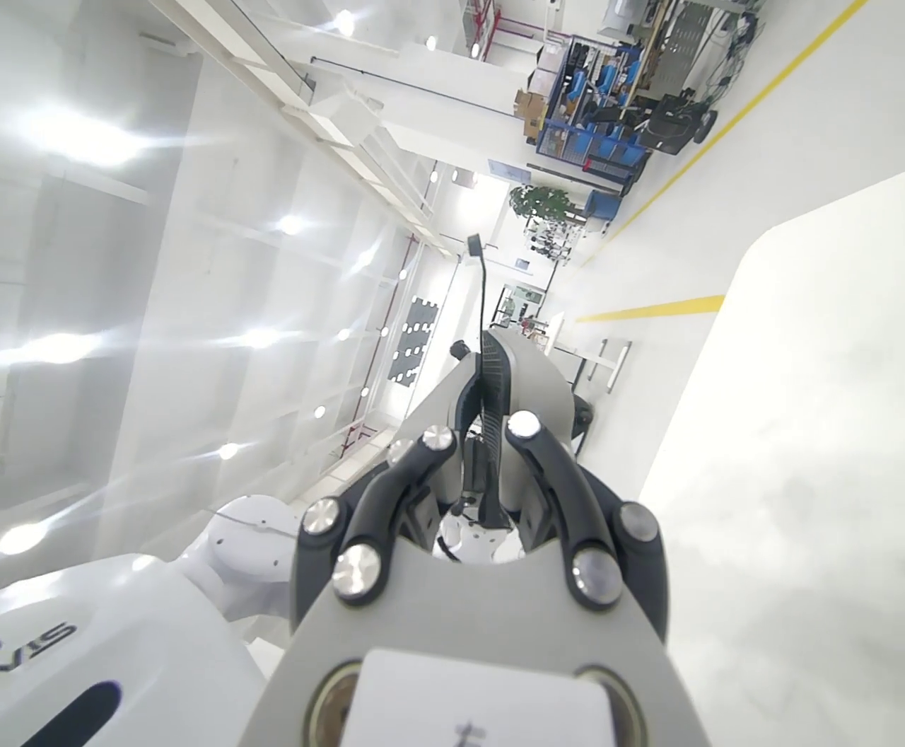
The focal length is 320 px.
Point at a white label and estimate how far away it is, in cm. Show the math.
Position in the image: (481, 698)
Edges: (353, 698), (609, 698)
Size in the image = 609 − 353 = 256 px
Physical size ≈ 3.7 cm
Distance from the camera = focal length × physical size / size in the image = 320 × 3.7 / 256 = 4.6 cm
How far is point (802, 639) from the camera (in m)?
0.254
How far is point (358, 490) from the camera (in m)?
0.081
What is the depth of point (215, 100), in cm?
358.9
